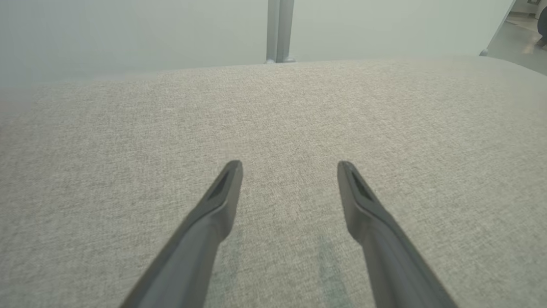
Along the viewing direction, how far away is the metal post at <274, 22>, in mm? Answer: Approx. 506 millimetres.
how far between pixel <533, 222> and the metal post at <274, 22>
I need it in mm. Answer: Approx. 514 millimetres.
How far does pixel <116, 174> sit from pixel <298, 148>, in mm? Answer: Approx. 114 millimetres.
